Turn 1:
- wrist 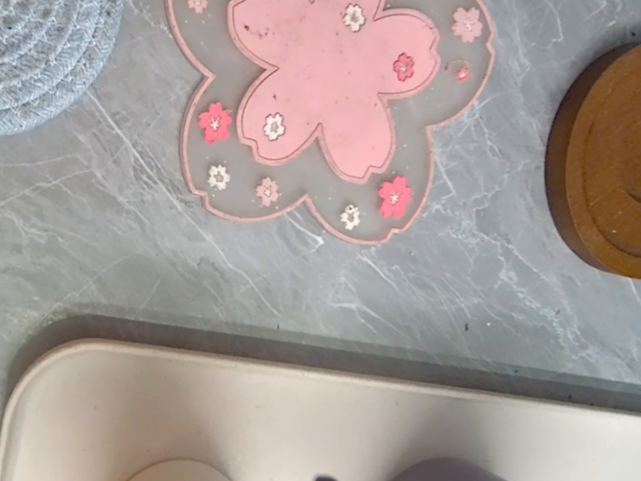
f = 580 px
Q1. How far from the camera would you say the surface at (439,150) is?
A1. 299 mm.

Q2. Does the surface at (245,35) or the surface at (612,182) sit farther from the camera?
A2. The surface at (612,182).

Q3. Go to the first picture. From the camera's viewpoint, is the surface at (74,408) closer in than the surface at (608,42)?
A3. Yep.

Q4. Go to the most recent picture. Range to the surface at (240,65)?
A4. 243 mm.

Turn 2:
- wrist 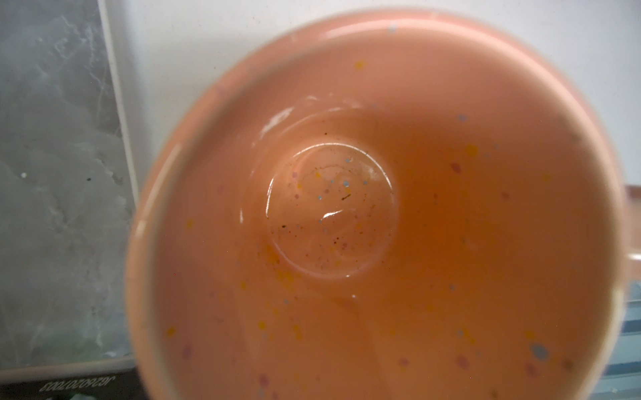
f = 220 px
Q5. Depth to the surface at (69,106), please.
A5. 126 mm.

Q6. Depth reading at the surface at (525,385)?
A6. 53 mm.

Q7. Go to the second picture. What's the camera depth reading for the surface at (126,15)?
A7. 116 mm.

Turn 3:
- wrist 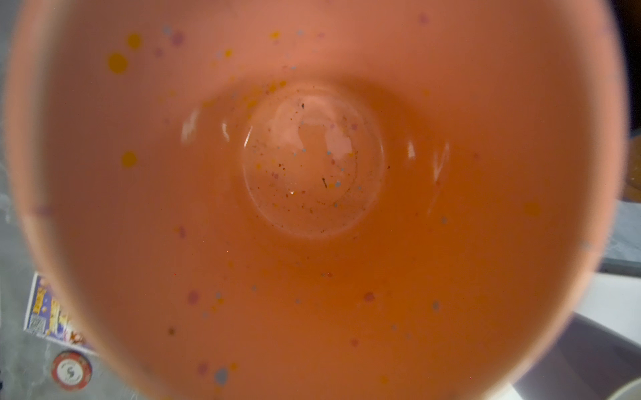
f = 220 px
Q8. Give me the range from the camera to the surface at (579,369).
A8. 151 mm.

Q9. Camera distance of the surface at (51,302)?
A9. 205 mm.

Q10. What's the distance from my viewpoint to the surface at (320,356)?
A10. 70 mm.

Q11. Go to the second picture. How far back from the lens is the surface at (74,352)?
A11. 143 mm.

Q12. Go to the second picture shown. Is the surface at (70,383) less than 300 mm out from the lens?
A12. Yep.

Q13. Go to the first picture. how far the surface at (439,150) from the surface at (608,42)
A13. 103 mm.

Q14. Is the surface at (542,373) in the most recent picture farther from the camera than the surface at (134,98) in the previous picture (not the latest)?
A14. Yep.

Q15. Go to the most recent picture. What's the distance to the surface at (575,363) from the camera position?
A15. 154 mm.

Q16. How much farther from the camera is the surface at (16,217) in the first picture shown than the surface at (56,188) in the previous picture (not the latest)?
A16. 79 mm.

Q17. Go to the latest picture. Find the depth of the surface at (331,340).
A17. 77 mm.

